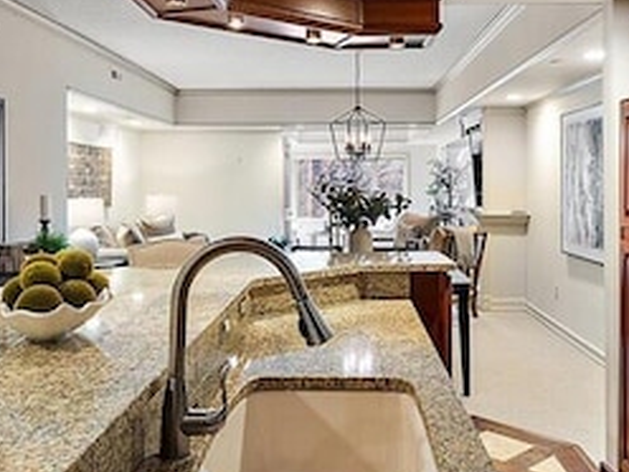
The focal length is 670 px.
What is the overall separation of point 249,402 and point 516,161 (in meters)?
5.96

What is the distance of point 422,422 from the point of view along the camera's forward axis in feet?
4.48

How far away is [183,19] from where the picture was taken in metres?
2.76

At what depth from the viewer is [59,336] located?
5.16 ft

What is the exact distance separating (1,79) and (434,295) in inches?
135

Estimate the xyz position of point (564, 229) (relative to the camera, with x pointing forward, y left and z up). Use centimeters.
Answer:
(593, -225, 7)

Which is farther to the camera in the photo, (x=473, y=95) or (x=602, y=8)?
(x=473, y=95)

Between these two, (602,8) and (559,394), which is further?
(559,394)

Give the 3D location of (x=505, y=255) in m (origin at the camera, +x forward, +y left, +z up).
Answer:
(7.15, -2.07, -0.19)

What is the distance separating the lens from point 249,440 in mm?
1642

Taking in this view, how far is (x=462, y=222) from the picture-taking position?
7.99 metres

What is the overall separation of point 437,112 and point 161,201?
13.5 feet

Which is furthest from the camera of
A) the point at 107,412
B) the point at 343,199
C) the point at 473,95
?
the point at 473,95

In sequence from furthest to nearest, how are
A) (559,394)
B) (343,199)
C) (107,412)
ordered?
(559,394)
(343,199)
(107,412)

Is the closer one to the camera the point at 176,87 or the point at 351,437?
the point at 351,437

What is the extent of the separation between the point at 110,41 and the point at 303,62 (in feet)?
5.96

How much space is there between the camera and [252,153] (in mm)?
10109

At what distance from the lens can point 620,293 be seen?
3.00 meters

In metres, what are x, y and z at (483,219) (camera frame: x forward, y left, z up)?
(7.10, -1.82, 0.19)

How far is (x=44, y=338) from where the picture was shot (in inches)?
61.1

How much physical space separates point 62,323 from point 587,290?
4.80 m

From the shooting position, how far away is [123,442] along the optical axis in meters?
1.09

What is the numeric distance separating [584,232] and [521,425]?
2.18 m
